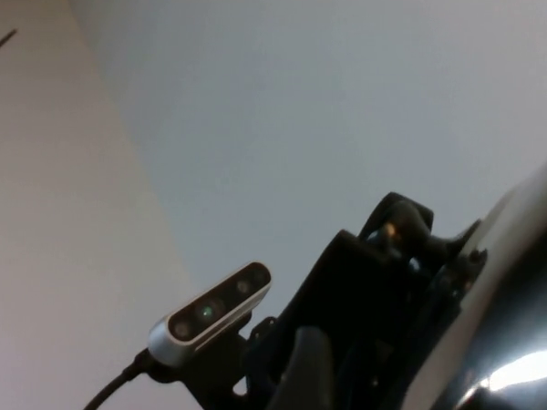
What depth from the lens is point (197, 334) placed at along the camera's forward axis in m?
0.284

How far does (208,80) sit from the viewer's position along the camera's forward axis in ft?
3.132

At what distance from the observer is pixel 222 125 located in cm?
93.3

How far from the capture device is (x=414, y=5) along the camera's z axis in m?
0.689

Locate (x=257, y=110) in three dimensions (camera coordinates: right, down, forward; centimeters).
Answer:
(-2.5, -14.9, 87.5)

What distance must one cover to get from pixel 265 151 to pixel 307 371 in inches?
30.71

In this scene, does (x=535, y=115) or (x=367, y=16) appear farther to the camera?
(x=367, y=16)

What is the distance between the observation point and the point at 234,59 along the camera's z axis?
35.73 inches

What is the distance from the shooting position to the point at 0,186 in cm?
93.1

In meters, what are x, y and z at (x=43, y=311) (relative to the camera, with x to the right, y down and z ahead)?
(-0.352, 0.163, 0.847)

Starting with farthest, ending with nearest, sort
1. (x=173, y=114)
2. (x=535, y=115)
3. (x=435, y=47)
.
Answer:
(x=173, y=114) > (x=435, y=47) > (x=535, y=115)

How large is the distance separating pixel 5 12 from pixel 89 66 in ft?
0.653

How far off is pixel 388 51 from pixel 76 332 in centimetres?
61.0

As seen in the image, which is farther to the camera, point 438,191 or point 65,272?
point 65,272

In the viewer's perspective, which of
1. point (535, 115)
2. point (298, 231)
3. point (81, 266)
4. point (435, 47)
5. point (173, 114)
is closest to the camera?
point (535, 115)

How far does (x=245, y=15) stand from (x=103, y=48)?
1.397 feet

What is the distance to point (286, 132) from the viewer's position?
2.740 feet

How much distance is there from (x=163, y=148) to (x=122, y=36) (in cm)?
26.2

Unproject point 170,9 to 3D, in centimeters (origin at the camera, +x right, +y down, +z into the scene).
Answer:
(-18.6, -35.4, 101.6)

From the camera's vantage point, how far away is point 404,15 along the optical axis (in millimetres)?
699

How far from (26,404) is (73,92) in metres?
0.599

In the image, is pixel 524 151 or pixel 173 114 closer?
pixel 524 151

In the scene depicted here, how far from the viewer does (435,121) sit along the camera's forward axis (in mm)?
674
